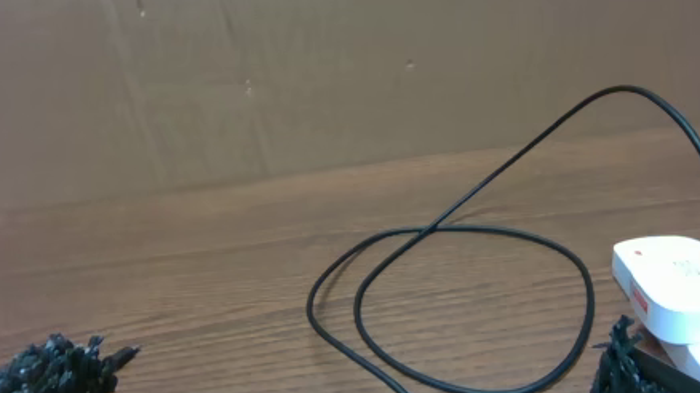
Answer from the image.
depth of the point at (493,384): 0.318 meters
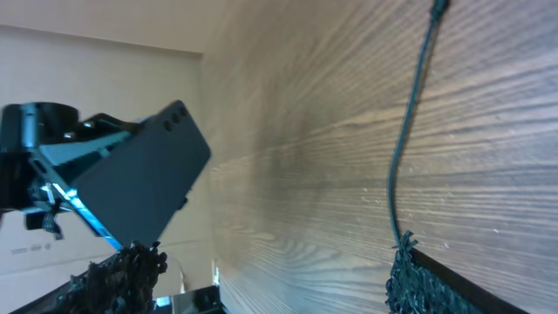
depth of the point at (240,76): 0.649 meters
